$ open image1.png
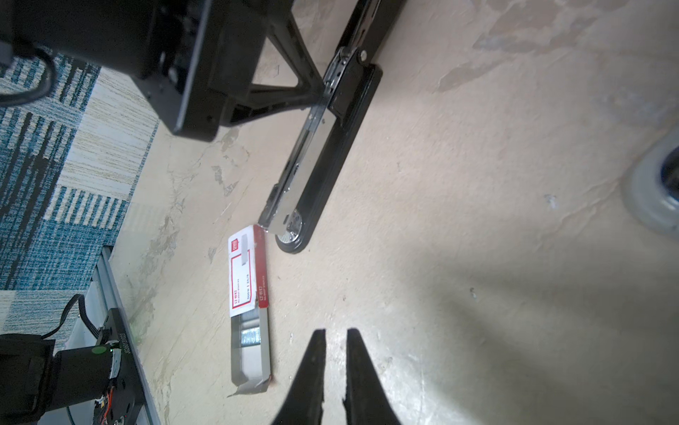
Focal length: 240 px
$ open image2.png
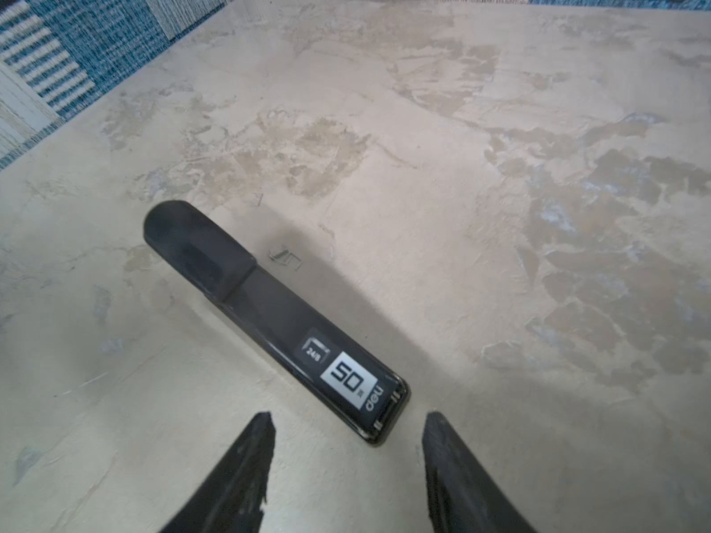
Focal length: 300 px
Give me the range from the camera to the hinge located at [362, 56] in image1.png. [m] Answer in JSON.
{"value_m": 0.170}
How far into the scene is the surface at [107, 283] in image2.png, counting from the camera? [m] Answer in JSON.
{"value_m": 0.229}
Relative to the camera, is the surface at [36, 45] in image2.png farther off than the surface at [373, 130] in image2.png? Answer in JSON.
{"value": true}
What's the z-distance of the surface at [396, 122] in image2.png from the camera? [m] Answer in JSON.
{"value_m": 0.256}
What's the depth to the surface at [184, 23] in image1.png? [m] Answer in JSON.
{"value_m": 0.079}
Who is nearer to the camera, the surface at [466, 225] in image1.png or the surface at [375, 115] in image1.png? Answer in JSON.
{"value": "surface at [466, 225] in image1.png"}
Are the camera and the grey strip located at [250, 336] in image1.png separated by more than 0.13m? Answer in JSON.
{"value": true}
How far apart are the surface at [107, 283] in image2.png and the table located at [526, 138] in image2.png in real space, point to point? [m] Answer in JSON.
{"value_m": 0.333}
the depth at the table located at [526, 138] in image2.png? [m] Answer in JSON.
{"value_m": 0.219}
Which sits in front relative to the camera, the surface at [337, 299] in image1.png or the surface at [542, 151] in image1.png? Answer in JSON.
{"value": "surface at [542, 151] in image1.png"}
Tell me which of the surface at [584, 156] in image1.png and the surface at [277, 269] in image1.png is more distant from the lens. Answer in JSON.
{"value": "surface at [277, 269] in image1.png"}
